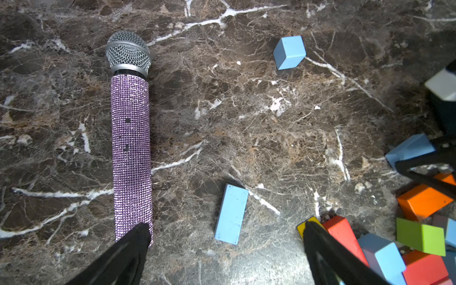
what side of the gripper is the purple glitter microphone @ (130,137) on, horizontally speaking, in this image?
Left

Would moving the gripper left take it away from the lone blue cube @ (289,51)? Yes or no?
Yes

Relative to the photo, should the purple glitter microphone @ (130,137) be pushed down or up so it arrives at the blue bar @ (231,215)?
Down

Imagine someone sliding the purple glitter microphone @ (130,137) over to the blue bar @ (231,215). Right or left, in the image?
Right

